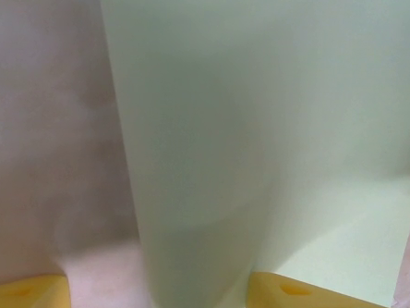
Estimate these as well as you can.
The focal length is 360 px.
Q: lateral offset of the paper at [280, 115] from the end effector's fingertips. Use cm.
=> Roughly 2.8cm to the right.
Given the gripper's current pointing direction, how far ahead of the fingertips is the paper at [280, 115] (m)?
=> Roughly 0.011m.
